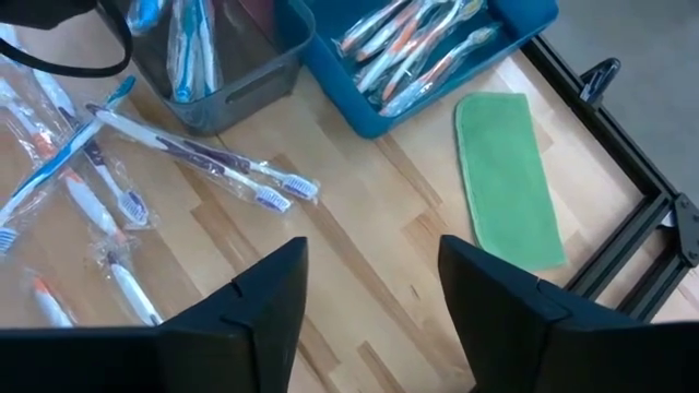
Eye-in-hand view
What is the lateral distance, with direction, from the gripper tips to the plastic-wrapped toothbrush located at column 428, row 82? Tell me briefly. 2.9 inches right or so.
Forward gap along the approach axis between gripper tips and the plastic-wrapped toothbrush located at column 428, row 82? Tell me briefly. Approximately 11.7 inches.
